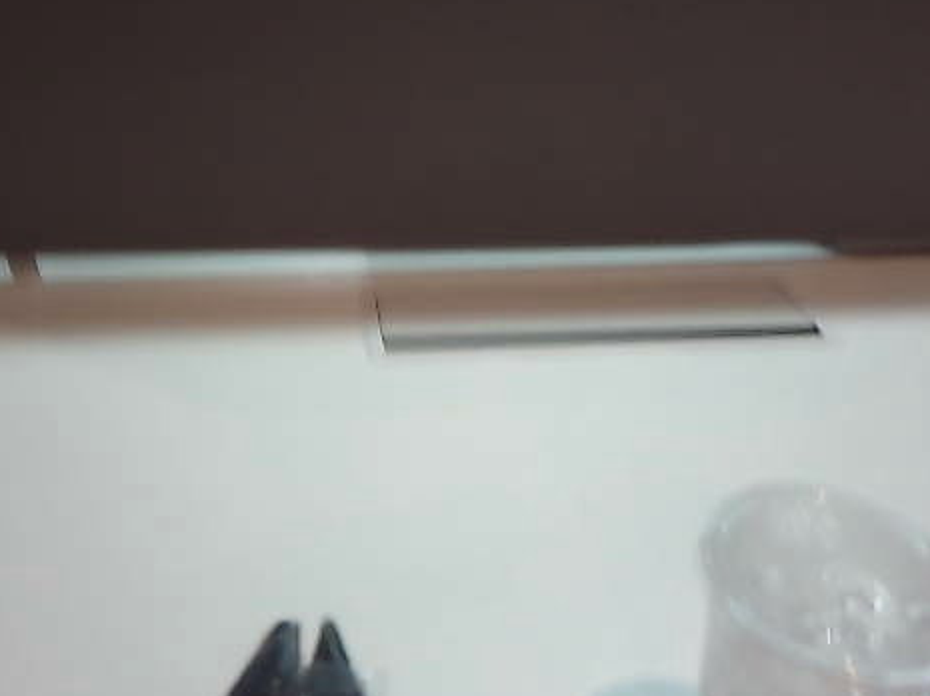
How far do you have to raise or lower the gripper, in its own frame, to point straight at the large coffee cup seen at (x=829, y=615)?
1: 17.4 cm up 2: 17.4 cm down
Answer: 2
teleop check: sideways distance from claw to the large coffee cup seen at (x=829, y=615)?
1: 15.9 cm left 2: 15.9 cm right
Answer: 2
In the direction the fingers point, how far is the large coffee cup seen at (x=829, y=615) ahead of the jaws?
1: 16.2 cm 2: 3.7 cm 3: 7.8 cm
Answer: 1
